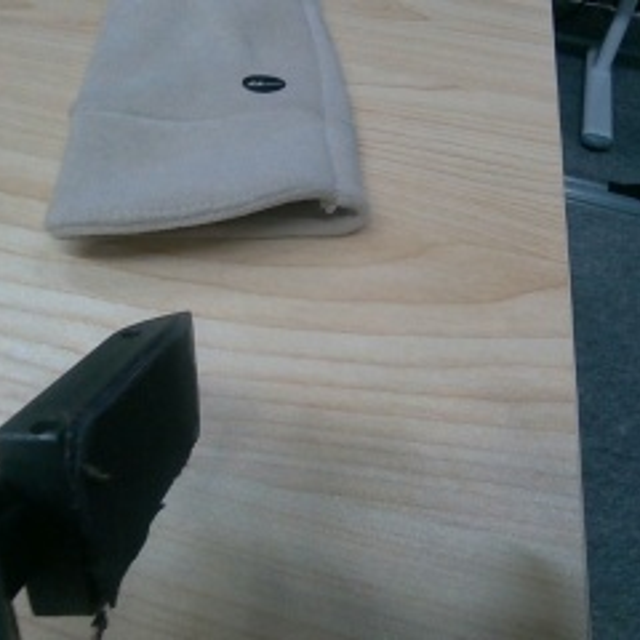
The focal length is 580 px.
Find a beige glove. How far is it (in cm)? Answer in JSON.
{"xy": [209, 140], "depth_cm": 17.3}
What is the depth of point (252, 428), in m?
0.128
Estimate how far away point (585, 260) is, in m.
1.103
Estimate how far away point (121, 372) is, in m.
0.074
